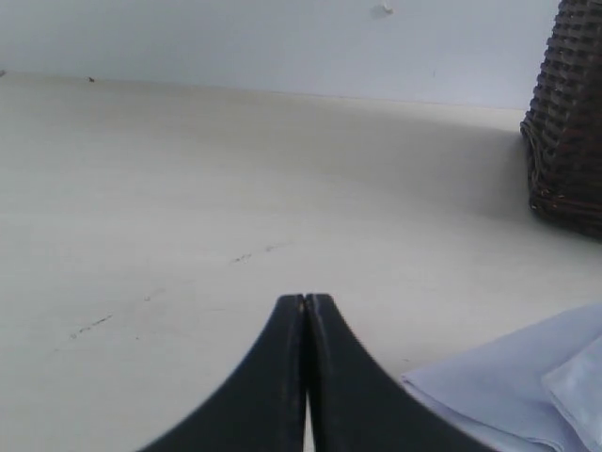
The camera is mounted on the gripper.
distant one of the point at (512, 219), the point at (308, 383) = the point at (512, 219)
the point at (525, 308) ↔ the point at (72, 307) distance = 32.3 centimetres
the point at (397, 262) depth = 37.9 centimetres
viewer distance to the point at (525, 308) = 35.0 centimetres
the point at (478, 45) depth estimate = 64.2 centimetres
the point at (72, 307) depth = 31.4 centimetres
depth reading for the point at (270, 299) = 33.3 centimetres
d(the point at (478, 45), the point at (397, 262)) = 40.8 centimetres
